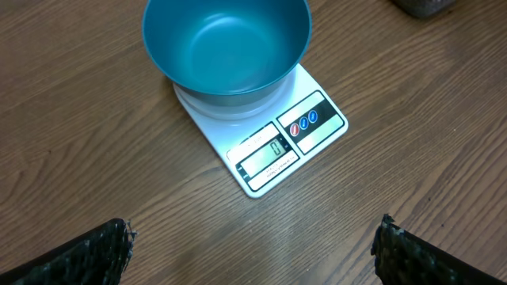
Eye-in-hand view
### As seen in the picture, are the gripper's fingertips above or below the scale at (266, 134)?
below

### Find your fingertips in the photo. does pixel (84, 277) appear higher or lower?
lower

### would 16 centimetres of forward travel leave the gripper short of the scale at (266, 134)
yes

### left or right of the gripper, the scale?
right

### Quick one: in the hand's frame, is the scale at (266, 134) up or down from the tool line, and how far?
down 5.2 centimetres

